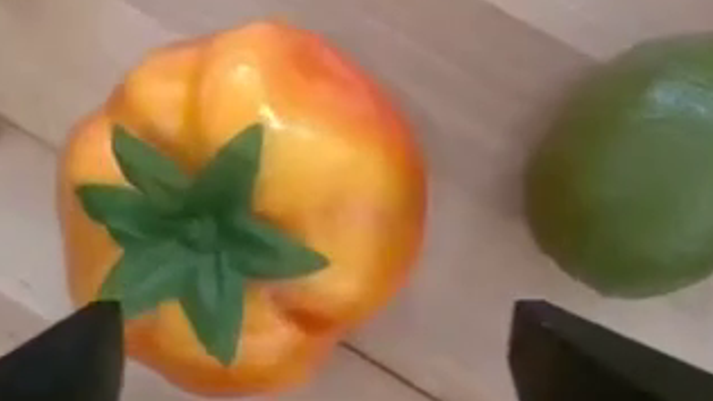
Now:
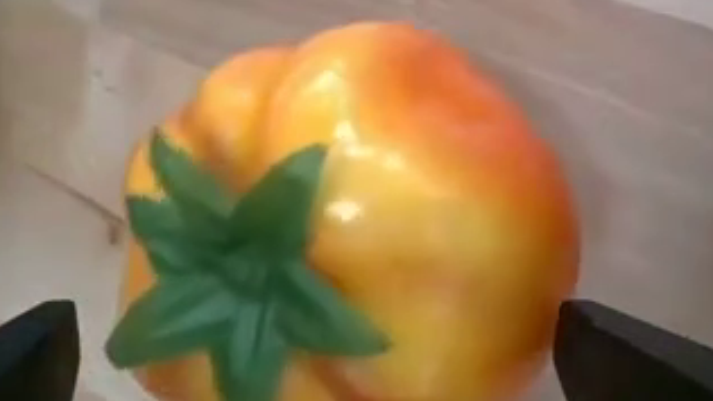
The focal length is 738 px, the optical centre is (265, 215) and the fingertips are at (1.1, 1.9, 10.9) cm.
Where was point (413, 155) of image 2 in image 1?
[316, 124]
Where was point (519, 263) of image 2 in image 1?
[394, 196]
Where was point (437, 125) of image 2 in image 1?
[328, 101]
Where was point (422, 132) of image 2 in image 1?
[319, 107]
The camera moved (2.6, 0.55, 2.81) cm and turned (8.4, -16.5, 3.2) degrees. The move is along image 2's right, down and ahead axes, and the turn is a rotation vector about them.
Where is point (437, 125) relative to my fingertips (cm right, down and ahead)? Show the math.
Match in image 1: (328, 101)
Lens distortion: small
Corrected for the turn = (328, 101) rotated by (-8.4, 16.5, -3.2) degrees = (548, 197)
Parallax in x = 548 - 437 = 111 px
Pixels from centre = 548 - 265 = 283 px
Depth = (focal length * move right - pixels from centre * move ahead) / parallax = (738 * 2.6 - 283 * 2.81) / 111 = (1918.8 - 795.23) / 111 = 1123.57 / 111 = 10.1 cm
Right of the camera = (x - centre x) * depth / focal length = (437 - 265) * 10.1 / 738 = 2.4 cm
Down from the camera = (y - centre y) * depth / focal length = (125 - 215) * 10.1 / 738 = -1.2 cm
From the fingertips = (right, down, depth) - fingertips = (2.4, -1.2, 10.1) - (1.1, 1.9, 10.9) = (1.3, -3.1, -0.8) cm
Would the fingertips close on that exact spot? no
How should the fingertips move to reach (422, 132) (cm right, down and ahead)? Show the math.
Match in image 1: (319, 107)
Lens distortion: small
Corrected for the turn = (319, 107) rotated by (-8.4, 16.5, -3.2) degrees = (538, 204)
Parallax in x = 538 - 422 = 116 px
Pixels from centre = 538 - 265 = 273 px
Depth = (focal length * move right - pixels from centre * move ahead) / parallax = (738 * 2.6 - 273 * 2.81) / 116 = (1918.8 - 767.13) / 116 = 1151.67 / 116 = 9.9 cm
Right of the camera = (x - centre x) * depth / focal length = (422 - 265) * 9.9 / 738 = 2.1 cm
Down from the camera = (y - centre y) * depth / focal length = (132 - 215) * 9.9 / 738 = -1.1 cm
From the fingertips = (right, down, depth) - fingertips = (2.1, -1.1, 9.9) - (1.1, 1.9, 10.9) = (1.0, -3.0, -1.0) cm
Would the fingertips close on that exact spot? no
